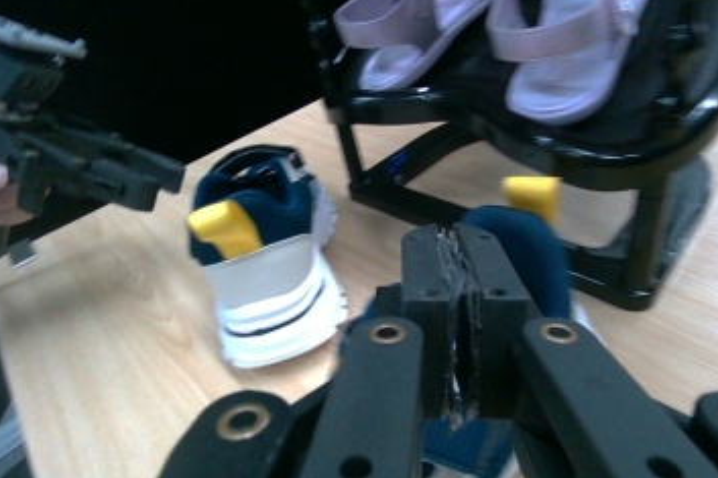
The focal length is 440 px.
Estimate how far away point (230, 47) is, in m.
1.003
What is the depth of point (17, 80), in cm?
28.3
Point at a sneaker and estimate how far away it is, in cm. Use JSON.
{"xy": [263, 216], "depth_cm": 25.6}
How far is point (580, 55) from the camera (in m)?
0.234
